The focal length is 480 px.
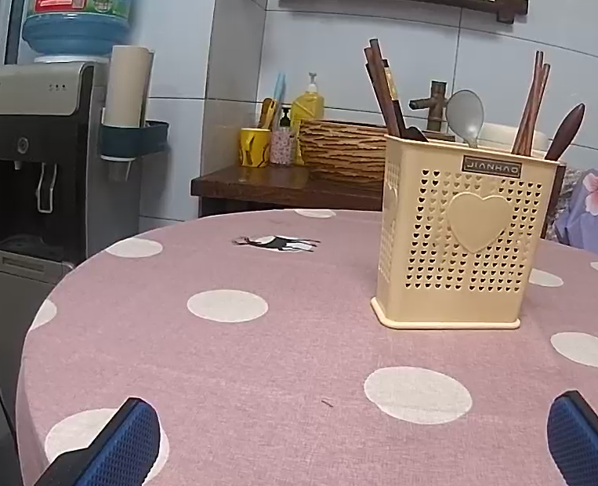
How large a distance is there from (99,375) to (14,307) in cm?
89.3

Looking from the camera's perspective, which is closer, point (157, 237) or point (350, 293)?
point (350, 293)

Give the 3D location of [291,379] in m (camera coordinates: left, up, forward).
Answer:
(0.006, -0.090, 0.308)

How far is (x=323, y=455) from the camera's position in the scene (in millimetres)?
236

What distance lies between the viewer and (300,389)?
0.297 meters

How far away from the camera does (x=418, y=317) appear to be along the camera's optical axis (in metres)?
0.394

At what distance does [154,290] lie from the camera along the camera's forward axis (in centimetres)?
43.5

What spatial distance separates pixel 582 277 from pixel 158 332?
1.747ft

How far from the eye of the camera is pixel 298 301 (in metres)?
0.439

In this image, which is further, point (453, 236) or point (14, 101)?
point (14, 101)

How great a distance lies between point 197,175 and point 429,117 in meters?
0.667

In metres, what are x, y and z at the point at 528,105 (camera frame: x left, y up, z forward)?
(-0.221, 0.138, 0.420)

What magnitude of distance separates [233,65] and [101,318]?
1007mm

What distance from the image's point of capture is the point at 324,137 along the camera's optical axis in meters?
1.059

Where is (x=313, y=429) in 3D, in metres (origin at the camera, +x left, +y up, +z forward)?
(-0.006, -0.105, 0.258)

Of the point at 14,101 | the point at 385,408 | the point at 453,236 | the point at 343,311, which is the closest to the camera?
the point at 385,408

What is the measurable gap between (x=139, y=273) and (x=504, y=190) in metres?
0.356

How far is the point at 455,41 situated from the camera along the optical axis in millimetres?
1302

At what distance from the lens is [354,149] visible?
3.369 ft

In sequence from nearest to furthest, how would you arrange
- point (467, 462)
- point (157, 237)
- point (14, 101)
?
point (467, 462)
point (157, 237)
point (14, 101)

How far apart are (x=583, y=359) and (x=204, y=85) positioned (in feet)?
3.232

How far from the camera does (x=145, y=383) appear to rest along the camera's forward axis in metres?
0.288

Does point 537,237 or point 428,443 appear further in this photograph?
point 537,237
